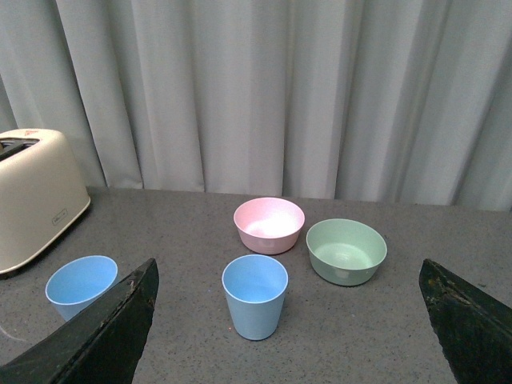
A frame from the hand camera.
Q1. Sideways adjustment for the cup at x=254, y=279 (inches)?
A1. left by 0.4 in

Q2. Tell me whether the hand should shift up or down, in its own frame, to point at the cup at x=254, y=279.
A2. down

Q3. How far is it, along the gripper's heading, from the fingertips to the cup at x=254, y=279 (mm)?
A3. 228 mm

